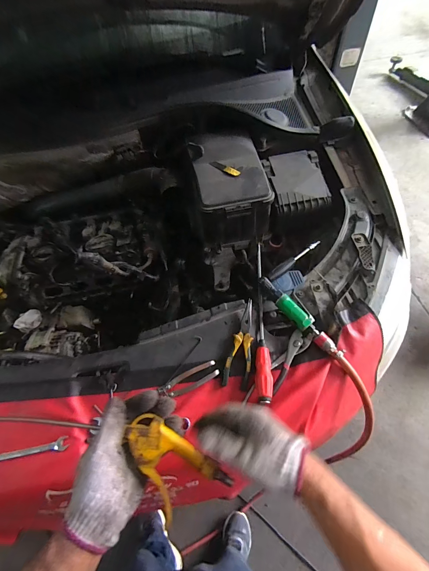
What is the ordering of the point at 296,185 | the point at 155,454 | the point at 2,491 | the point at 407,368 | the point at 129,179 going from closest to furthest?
the point at 155,454 < the point at 2,491 < the point at 296,185 < the point at 129,179 < the point at 407,368

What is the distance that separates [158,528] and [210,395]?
89.7cm

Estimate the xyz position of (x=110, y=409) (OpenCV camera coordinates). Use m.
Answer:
(-0.127, 0.152, 0.338)

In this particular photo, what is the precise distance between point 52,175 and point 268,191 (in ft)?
2.54

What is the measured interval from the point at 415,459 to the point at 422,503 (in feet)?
0.52

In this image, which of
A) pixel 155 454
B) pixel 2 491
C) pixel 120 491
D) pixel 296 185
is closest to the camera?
pixel 120 491

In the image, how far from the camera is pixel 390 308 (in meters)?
0.74

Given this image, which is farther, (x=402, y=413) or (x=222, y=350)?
(x=402, y=413)

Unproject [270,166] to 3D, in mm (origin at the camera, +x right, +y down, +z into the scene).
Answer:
(170, -359, 833)

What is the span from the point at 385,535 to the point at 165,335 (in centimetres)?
46.8

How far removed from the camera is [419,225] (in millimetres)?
1933

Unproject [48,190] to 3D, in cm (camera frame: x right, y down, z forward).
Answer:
(-59.7, -34.3, 99.5)

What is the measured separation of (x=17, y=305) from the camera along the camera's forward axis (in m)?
0.90

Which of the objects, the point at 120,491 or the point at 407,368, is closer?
the point at 120,491

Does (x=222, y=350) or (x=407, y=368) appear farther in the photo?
(x=407, y=368)

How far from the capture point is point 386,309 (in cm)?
74.4

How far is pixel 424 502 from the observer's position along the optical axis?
3.852ft

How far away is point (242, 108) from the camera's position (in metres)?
0.83

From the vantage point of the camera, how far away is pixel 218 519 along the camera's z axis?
1.17 m

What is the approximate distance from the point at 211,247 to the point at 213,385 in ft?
1.38

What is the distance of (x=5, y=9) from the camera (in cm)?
100.6

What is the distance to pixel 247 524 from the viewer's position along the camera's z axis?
3.650 ft

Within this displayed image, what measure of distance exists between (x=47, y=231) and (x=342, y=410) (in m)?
1.03
